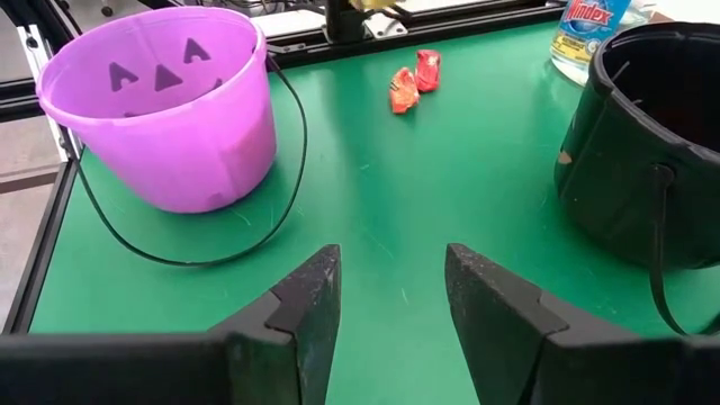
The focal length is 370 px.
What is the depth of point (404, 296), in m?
0.299
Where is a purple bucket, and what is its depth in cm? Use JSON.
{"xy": [153, 84], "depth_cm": 37.6}
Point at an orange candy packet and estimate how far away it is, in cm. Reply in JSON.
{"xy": [403, 88], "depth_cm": 44.6}
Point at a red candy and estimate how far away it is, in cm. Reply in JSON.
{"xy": [429, 56], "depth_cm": 48.8}
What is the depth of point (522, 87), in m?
0.476
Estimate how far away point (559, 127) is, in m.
0.424
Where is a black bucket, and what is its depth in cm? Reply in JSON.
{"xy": [638, 161], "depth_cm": 23.3}
